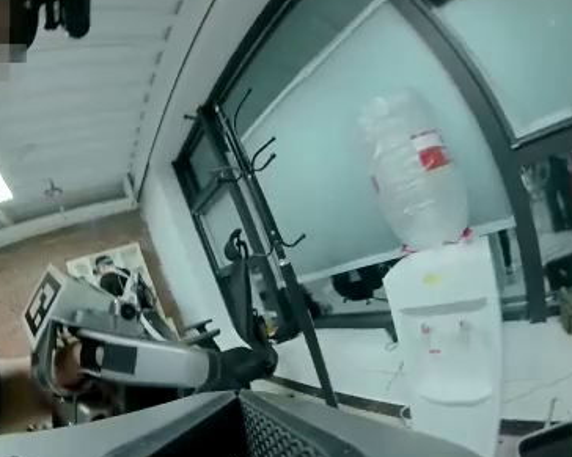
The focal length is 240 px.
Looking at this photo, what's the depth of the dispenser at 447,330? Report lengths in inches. 23.1 inches.
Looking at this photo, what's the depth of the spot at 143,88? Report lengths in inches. 77.5 inches.
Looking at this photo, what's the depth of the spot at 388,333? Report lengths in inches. 46.7 inches.
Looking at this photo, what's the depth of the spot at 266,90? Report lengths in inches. 69.0 inches.
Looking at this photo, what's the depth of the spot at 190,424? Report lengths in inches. 2.4 inches.
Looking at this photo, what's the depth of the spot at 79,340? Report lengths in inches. 4.5 inches.
